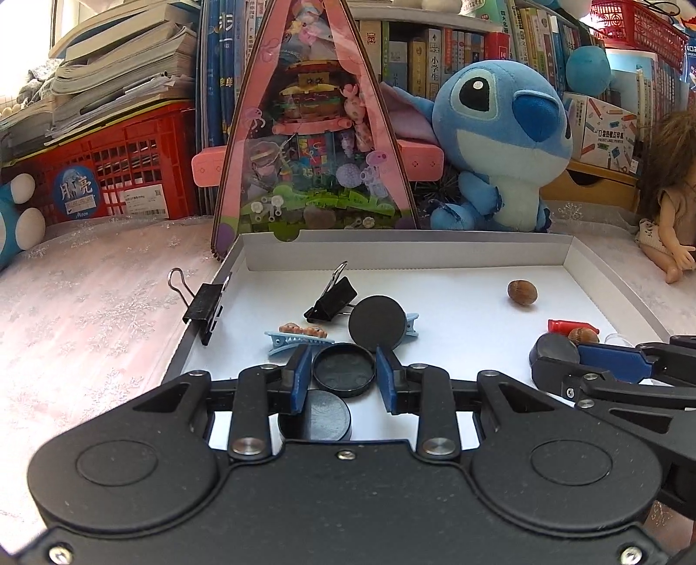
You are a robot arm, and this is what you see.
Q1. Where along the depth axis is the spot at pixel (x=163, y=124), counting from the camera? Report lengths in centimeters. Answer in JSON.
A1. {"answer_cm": 28.3}

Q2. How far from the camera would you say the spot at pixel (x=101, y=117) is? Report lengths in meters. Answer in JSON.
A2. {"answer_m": 0.252}

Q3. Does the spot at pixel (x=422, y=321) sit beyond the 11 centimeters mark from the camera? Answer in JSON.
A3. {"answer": true}

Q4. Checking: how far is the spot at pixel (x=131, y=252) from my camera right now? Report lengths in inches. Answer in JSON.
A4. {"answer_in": 11.0}

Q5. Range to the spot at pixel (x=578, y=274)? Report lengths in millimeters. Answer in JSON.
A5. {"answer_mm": 244}

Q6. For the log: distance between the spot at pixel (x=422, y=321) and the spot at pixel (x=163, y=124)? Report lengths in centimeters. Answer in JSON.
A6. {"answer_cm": 32.2}

